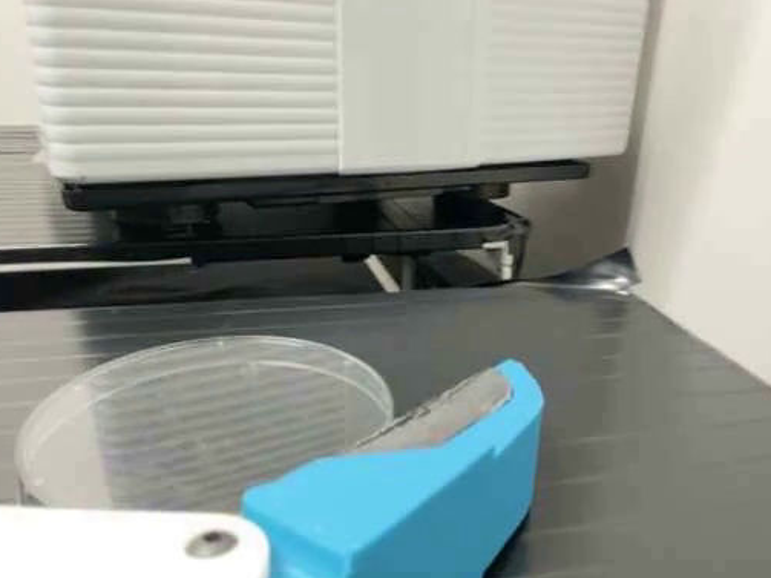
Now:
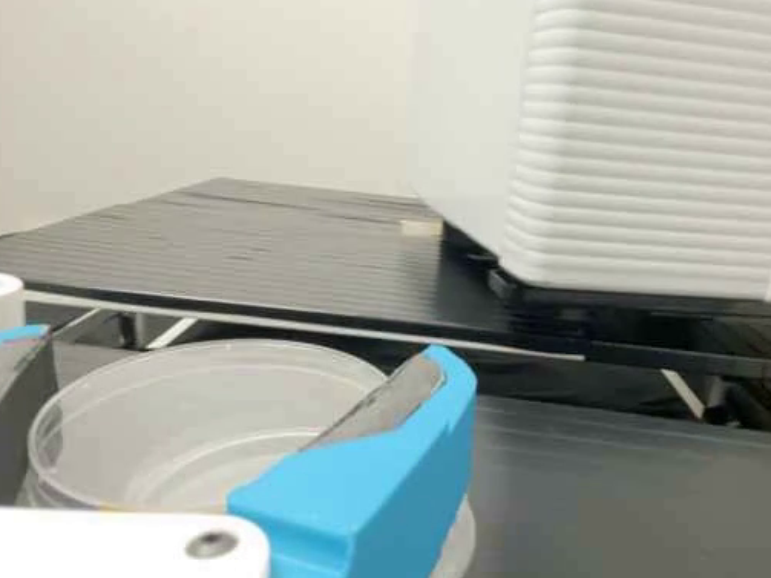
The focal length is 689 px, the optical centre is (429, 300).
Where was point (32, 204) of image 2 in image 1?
out of view
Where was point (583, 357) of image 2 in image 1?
[190, 260]
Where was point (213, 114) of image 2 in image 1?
out of view
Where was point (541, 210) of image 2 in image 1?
[54, 97]
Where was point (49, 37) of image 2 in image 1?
out of view
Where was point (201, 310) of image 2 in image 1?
out of view
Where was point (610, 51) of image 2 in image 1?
out of view
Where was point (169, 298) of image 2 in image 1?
out of view
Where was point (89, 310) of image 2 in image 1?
out of view
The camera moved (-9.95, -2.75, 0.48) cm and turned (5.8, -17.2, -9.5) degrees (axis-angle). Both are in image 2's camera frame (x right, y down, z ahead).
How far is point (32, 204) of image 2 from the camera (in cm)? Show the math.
Same point in image 1: out of view, so can't triangulate
Estimated depth ≈ 122.4 cm
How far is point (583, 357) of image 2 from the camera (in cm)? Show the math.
Same point in image 1: (190, 260)
Lens distortion: small
With the camera's turn undone = (190, 260) rotated by (-5.8, 17.2, 9.5) degrees = (409, 310)
Shift in x = 409 - 583 = -174 px
Pixels from centre = 409 - 429 = -20 px
Depth = (focal length · move right - pixels from centre · move ahead) / shift = (689 · (-9.95) - (-20) · 0.48) / (-174) = (-6855.55 - (-9.6)) / (-174) = -6845.95 / (-174) = 39.3 cm
